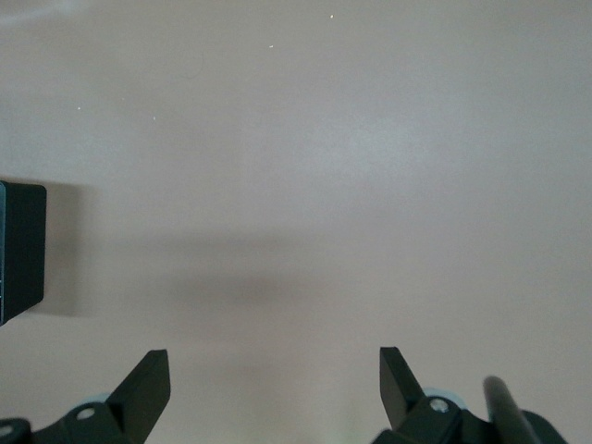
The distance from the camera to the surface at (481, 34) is 59.5 centimetres.
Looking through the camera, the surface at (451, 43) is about 59.9 centimetres away.
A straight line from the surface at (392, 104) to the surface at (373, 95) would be 3.6 centimetres long.
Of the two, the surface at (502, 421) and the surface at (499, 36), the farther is the surface at (499, 36).
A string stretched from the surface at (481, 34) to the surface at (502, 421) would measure 66.7 centimetres.
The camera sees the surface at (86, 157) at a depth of 64.9 centimetres.
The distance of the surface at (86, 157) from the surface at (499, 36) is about 75.2 centimetres.
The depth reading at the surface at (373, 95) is 61.4 centimetres.
